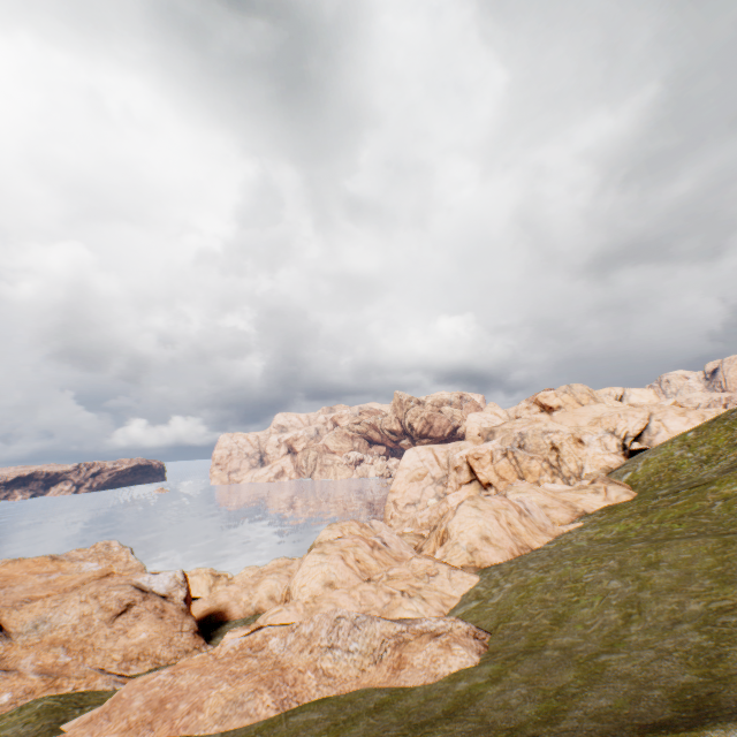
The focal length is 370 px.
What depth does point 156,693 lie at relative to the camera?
16.2m

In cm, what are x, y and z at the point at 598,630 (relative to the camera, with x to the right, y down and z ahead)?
(963, 1098, 1545)

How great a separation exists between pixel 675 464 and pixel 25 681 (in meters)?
73.1

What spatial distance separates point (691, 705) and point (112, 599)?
36103 millimetres

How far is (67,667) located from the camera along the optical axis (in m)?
22.4

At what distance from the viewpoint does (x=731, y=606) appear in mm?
13531

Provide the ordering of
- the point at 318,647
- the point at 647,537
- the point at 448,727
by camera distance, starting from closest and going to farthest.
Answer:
the point at 448,727 < the point at 318,647 < the point at 647,537

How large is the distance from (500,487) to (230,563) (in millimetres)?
55310

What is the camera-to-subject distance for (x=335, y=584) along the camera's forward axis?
2986 centimetres

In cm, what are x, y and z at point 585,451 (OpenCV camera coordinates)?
(4289, 1650, 7281)

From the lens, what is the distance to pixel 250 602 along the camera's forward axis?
38625 millimetres

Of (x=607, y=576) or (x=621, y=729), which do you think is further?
(x=607, y=576)

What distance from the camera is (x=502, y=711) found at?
1041 centimetres

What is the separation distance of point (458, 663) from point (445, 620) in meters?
3.51

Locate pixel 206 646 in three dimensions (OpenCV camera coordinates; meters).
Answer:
(-12.35, 21.23, 28.12)

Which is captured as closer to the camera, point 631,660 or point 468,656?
point 631,660

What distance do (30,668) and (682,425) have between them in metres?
92.0

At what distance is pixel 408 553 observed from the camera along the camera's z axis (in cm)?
3912

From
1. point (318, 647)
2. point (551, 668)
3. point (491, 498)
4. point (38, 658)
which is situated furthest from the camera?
point (491, 498)

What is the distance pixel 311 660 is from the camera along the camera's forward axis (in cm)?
1652

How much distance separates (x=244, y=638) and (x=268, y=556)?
62466 mm

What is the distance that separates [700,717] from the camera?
23.0 feet
